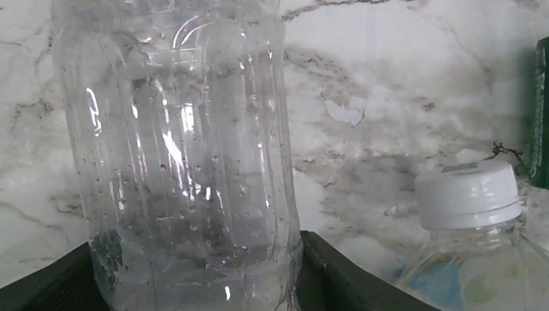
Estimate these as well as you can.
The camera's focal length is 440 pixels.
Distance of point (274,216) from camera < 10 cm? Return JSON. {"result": false}
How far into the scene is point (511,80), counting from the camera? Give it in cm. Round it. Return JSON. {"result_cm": 19}
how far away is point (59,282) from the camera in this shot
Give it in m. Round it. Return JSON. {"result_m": 0.09}
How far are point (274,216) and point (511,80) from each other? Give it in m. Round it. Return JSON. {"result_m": 0.11}
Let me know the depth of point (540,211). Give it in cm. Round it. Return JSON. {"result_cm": 19}
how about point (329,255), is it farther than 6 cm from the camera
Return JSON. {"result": true}
